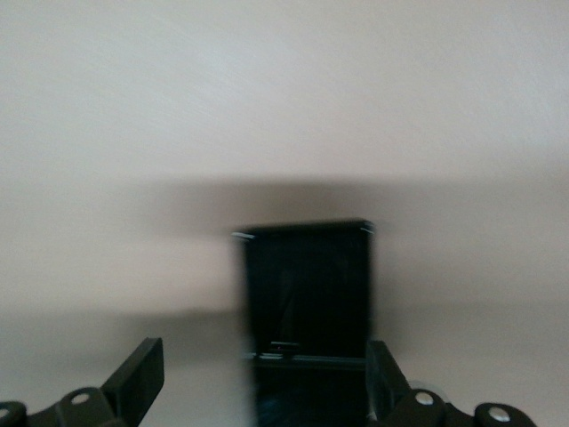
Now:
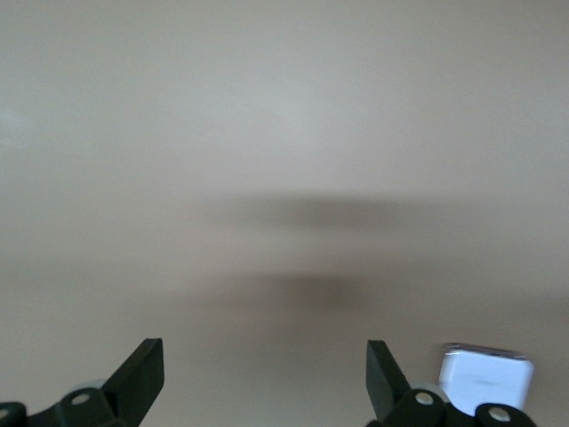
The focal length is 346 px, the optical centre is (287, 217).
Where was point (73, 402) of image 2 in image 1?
on the gripper
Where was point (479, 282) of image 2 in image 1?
[324, 199]
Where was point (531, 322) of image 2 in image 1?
[415, 265]
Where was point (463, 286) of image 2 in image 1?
[297, 209]
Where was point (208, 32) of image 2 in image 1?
out of view
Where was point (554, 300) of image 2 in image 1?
[449, 224]
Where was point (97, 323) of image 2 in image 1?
out of view
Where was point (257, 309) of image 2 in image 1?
out of view
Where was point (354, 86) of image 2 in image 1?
out of view
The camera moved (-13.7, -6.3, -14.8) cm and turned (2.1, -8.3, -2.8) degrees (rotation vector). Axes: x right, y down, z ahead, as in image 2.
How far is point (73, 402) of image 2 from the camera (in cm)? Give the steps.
Same point in image 1: it moves with the camera, so can't triangulate
Depth: about 10.1 cm
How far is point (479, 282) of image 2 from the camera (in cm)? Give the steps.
Same point in image 1: (324, 199)
Lens distortion: small
With the camera's turn undone = (324, 199) rotated by (-2.1, 8.3, 2.8) degrees = (376, 215)
Shift in x = 376 - 479 = -103 px
Pixels from centre = 376 - 287 = 89 px
Depth = (focal length * move right - pixels from centre * move ahead) / shift = (346 * (-13.7) - 89 * (-14.8)) / (-103) = (-4740.2 - (-1317.2)) / (-103) = -3423 / (-103) = 33.2 cm
